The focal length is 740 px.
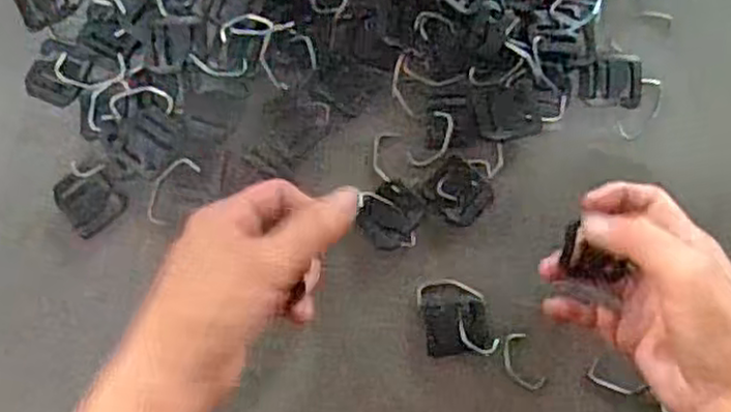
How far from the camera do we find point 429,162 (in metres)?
0.41

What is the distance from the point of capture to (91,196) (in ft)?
1.38

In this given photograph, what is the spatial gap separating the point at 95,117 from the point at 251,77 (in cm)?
9.0

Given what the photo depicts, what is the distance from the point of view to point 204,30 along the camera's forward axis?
0.43m

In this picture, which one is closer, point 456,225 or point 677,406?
point 677,406

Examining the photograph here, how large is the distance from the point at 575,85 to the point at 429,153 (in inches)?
3.62

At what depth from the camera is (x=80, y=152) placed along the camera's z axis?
1.385 ft

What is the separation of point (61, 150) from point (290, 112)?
130mm

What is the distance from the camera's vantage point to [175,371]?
29.0 centimetres

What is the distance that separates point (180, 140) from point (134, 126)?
2.7 cm

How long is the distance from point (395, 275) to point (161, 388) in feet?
0.52

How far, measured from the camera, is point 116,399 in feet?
0.92

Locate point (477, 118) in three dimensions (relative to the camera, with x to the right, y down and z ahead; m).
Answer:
(0.063, -0.049, 0.416)

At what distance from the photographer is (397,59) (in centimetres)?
42.1

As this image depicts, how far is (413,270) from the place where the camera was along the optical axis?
41.0 cm

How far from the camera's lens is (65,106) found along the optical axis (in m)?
0.43

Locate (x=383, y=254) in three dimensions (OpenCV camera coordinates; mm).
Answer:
(10, 27, 410)

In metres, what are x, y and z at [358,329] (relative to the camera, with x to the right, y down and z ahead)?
(-0.004, 0.068, 0.409)

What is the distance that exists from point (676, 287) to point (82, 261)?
1.017 feet

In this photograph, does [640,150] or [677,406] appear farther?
[640,150]
